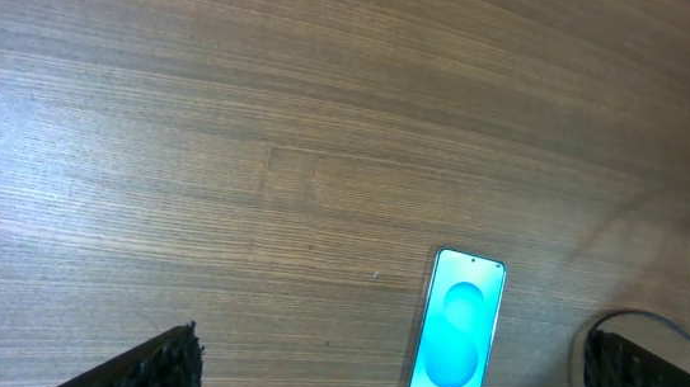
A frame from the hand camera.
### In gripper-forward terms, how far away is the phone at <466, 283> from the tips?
Roughly 0.233 metres.

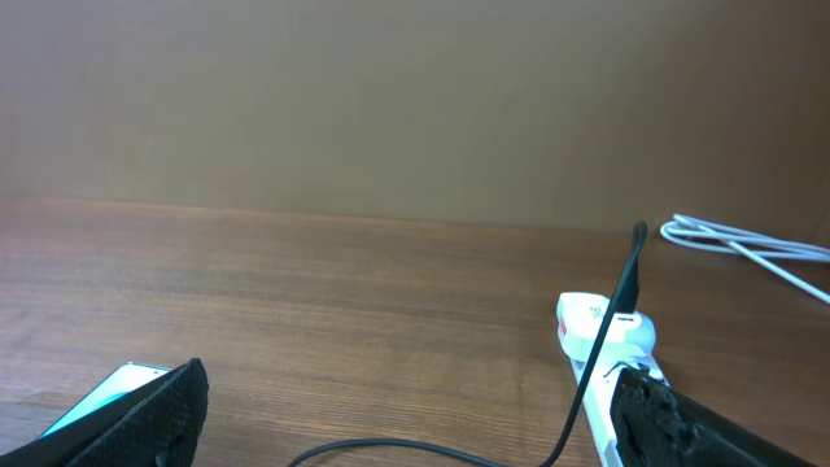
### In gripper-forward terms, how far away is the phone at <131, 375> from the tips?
Roughly 0.181 metres.

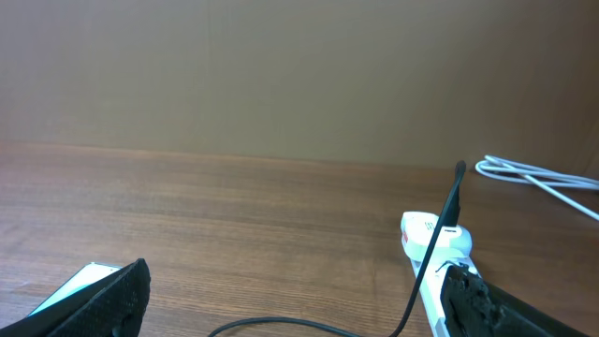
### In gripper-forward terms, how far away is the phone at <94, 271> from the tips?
Roughly 0.181 metres.

